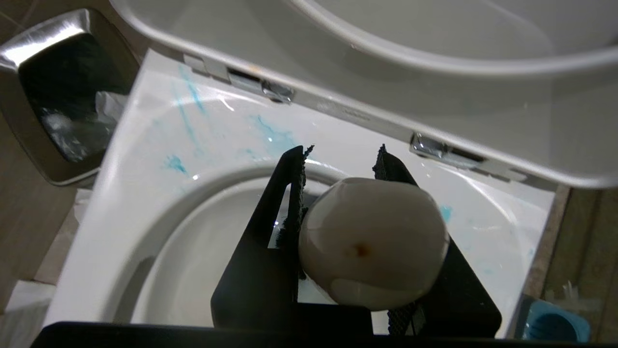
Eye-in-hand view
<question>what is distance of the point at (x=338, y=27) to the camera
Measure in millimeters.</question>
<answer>168 millimeters.</answer>
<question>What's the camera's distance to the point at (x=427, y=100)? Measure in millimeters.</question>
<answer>213 millimeters.</answer>
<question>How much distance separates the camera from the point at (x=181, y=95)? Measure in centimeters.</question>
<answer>28.3 centimeters.</answer>
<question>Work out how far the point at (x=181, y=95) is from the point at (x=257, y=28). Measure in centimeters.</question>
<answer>11.8 centimeters.</answer>
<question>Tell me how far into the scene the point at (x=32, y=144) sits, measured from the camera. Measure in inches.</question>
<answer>15.5 inches.</answer>
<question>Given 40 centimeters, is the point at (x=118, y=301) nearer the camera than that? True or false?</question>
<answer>True.</answer>
